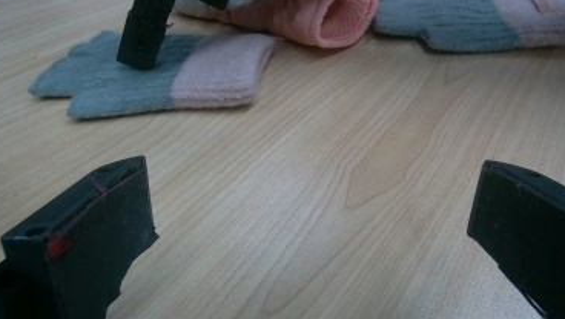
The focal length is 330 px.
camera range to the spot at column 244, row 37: 25 cm
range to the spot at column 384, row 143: 18 cm
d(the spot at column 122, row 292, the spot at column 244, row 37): 19 cm
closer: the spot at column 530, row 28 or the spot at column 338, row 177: the spot at column 338, row 177
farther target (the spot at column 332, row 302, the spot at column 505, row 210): the spot at column 332, row 302
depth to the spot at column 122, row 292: 13 cm
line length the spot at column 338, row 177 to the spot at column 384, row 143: 4 cm
